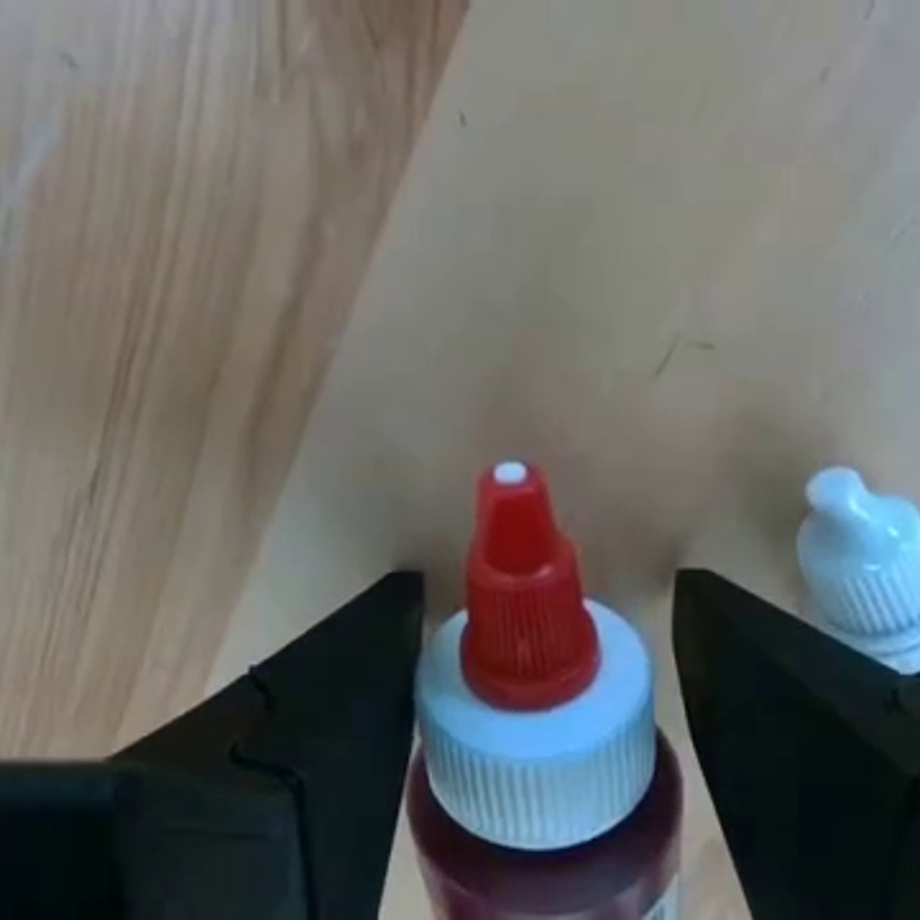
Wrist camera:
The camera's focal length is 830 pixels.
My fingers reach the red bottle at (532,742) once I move 0.2 in left, 0.1 in down and 1.0 in back.
